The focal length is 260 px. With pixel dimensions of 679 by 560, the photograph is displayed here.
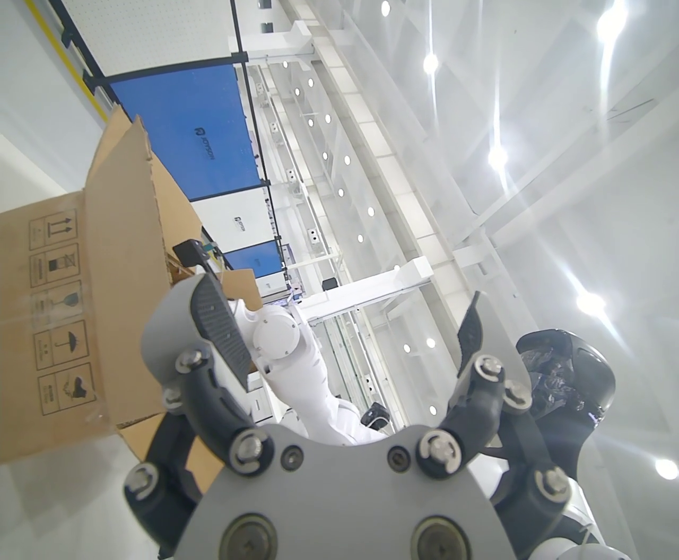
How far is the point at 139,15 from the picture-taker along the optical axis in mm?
1439

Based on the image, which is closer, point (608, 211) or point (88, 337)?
point (88, 337)

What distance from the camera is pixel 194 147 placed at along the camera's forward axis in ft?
7.765

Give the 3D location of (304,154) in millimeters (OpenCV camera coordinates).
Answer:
(-1224, -3627, 7244)

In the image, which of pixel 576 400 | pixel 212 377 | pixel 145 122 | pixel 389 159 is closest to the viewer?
pixel 212 377

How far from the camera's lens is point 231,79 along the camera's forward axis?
1954 millimetres

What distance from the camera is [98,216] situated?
221 mm

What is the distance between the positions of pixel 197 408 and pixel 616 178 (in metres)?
4.266

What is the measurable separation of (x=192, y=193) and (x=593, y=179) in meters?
4.807

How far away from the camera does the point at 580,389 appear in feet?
1.417

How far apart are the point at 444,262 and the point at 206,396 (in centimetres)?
515.7

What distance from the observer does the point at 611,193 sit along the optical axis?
2746 mm

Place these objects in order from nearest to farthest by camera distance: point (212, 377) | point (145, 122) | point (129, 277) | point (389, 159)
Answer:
point (212, 377) < point (129, 277) < point (145, 122) < point (389, 159)

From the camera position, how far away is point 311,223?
704.6cm

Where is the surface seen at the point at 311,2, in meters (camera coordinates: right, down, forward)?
(-0.887, -6.753, 5.720)

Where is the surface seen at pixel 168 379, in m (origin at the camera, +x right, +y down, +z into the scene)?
(-0.057, 0.032, 0.078)

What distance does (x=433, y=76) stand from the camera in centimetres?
418.6

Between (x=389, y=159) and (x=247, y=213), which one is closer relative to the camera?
(x=247, y=213)

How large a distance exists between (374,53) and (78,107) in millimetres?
5431

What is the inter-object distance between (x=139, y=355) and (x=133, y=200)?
0.124m

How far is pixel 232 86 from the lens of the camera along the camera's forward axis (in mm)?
2005

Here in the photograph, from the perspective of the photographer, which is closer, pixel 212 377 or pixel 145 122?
pixel 212 377

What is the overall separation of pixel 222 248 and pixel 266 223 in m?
0.908
